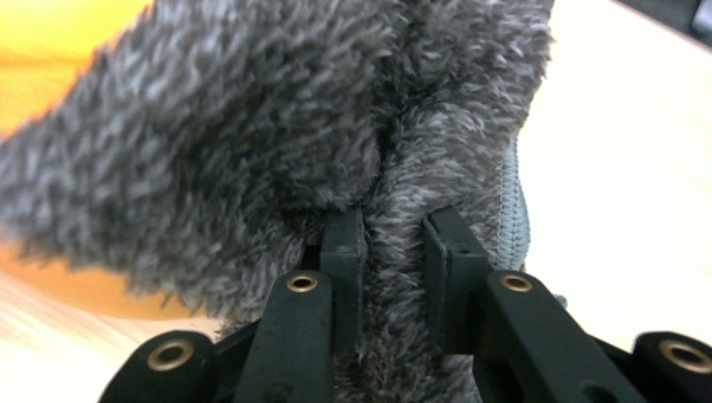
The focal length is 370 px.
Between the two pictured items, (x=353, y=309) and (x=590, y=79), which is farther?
(x=590, y=79)

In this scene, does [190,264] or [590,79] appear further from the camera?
[590,79]

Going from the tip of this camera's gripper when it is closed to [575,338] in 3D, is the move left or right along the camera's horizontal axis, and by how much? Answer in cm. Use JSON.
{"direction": "right", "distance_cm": 2.5}

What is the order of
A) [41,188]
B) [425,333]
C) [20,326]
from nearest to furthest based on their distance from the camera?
[41,188] → [425,333] → [20,326]

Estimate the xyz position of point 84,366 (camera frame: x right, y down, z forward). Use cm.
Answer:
(-12.4, 7.6, 16.7)

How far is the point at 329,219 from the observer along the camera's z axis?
88mm

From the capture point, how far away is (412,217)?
0.290 ft

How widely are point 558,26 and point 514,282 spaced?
0.286 m

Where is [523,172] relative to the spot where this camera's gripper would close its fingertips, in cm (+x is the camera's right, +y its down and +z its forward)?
(9.7, -2.5, 11.8)

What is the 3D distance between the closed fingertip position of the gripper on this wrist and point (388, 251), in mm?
24

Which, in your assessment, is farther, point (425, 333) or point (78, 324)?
point (78, 324)

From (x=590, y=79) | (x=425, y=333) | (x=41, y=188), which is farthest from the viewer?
(x=590, y=79)

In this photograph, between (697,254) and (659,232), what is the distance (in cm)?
2.6

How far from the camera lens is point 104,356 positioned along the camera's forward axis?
169mm

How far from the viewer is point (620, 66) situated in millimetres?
274

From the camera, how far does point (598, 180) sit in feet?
0.777

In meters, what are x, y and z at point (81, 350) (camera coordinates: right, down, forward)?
(-0.127, 0.069, 0.168)

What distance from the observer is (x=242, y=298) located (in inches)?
3.37

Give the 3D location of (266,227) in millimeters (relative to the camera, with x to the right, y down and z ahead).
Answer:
(-21, 6, 86)

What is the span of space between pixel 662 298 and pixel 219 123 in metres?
0.264

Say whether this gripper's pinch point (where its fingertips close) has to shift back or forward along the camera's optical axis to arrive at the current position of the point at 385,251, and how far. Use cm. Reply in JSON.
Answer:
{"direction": "back", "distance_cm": 2.3}

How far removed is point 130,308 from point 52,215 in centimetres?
13.3

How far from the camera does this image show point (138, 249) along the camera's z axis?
0.071 meters

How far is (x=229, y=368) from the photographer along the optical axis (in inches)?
2.46

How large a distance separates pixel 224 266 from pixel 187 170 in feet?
0.078

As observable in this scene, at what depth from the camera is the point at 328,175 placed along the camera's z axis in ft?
0.282
